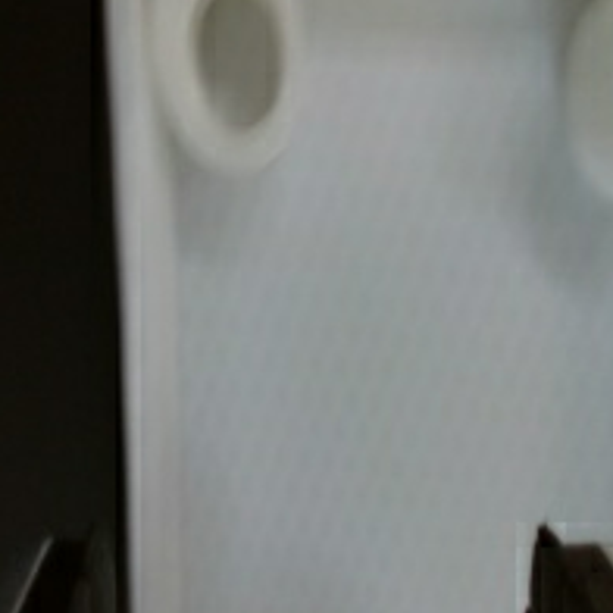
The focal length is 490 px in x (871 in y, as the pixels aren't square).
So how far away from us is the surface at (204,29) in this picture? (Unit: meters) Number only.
0.14
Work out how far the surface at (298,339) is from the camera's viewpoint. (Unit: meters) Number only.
0.15
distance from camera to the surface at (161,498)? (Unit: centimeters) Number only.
14
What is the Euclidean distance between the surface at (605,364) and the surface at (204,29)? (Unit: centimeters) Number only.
13
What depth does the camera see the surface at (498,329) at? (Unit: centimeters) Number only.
15
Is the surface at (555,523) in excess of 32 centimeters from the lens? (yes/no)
No.
